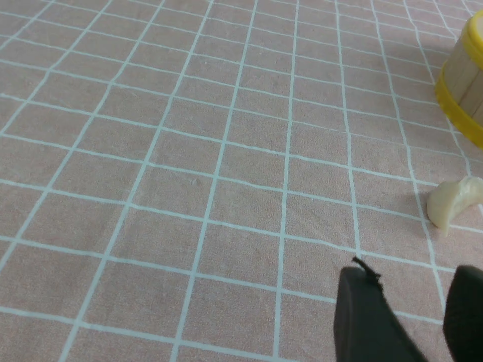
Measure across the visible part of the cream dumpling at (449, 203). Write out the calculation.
Actual size ≈ 4.7 cm
Opposite edges: (430, 220), (480, 178)
Size in the image = sqrt((480 - 430)^2 + (220 - 178)^2) = 65 px
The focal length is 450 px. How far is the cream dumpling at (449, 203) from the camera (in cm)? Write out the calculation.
Distance from the camera = focal length * actual size / size in the image = 450 * 4.7 / 65 = 32.5 cm
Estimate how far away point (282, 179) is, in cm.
32.2
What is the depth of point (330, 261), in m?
0.275
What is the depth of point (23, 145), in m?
0.300
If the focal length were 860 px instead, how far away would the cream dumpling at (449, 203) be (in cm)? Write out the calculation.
Distance from the camera = focal length * actual size / size in the image = 860 * 4.7 / 65 = 62.2 cm
